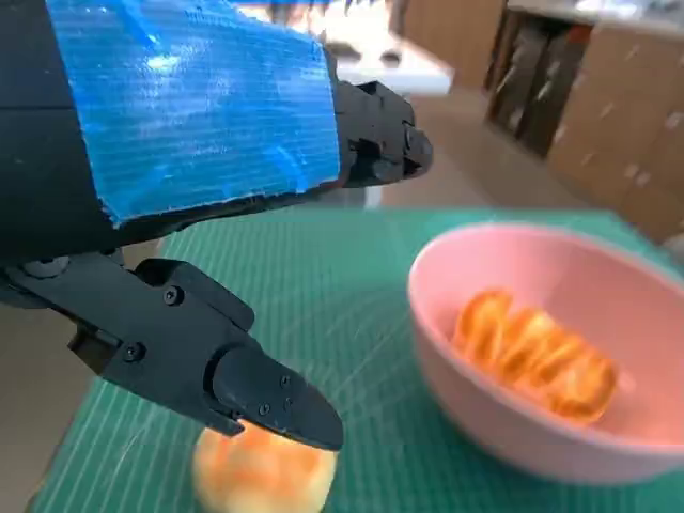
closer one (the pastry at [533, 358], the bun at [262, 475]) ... bun
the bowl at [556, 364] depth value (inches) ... 9.8
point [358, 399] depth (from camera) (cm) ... 30.1
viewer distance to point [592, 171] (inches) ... 81.3
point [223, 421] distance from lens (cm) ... 9.0
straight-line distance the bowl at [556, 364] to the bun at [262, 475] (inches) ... 7.0
